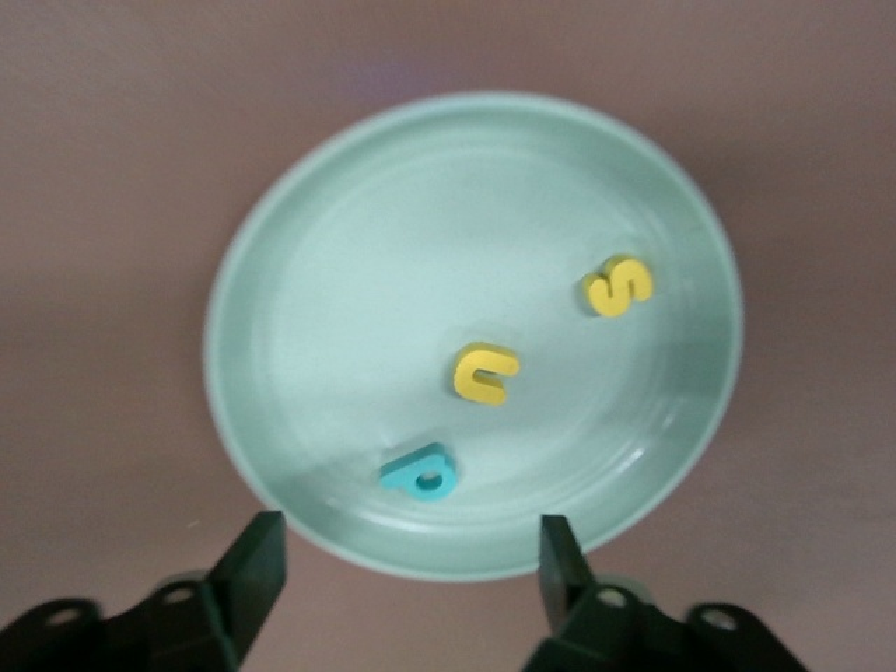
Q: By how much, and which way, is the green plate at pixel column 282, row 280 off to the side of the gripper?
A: left: 5.0 cm
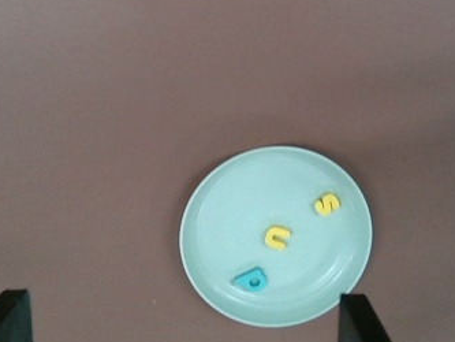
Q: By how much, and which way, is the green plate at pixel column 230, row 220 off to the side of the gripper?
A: right: 2.0 cm
